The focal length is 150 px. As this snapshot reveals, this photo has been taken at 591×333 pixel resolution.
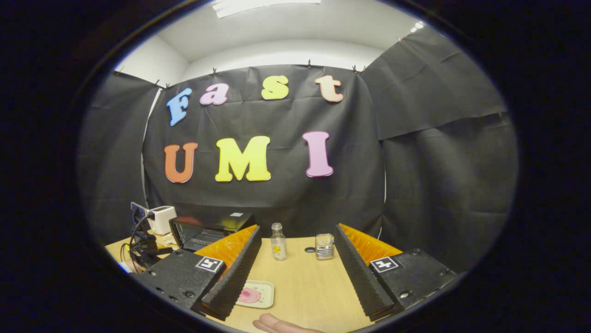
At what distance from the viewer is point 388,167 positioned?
0.827 m

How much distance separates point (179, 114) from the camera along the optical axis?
0.798m

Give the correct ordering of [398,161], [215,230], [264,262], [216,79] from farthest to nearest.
[216,79], [398,161], [264,262], [215,230]

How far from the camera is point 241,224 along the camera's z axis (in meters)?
0.489

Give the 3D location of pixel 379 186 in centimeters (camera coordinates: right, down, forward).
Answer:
(54.2, 12.9, 86.9)

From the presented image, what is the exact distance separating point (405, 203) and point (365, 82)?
43.11 inches

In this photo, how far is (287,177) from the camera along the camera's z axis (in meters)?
0.865

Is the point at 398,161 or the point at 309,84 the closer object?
the point at 398,161

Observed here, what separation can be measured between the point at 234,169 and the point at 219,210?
1.025ft

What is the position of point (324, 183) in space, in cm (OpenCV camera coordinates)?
(16.7, 9.8, 87.4)

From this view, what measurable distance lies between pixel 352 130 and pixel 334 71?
0.635 metres

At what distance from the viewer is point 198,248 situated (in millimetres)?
462

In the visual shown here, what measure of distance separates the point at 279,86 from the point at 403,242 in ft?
4.653

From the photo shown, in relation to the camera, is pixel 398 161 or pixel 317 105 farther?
pixel 317 105

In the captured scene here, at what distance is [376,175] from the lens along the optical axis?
874 millimetres

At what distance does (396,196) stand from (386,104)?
26.69 inches

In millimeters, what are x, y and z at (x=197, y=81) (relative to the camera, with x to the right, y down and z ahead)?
(-849, -856, 840)

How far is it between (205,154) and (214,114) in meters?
0.331

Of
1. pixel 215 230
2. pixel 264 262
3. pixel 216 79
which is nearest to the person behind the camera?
pixel 215 230

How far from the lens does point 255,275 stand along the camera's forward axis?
0.387 metres

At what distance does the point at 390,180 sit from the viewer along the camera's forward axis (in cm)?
80.6

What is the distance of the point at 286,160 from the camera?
34.48 inches
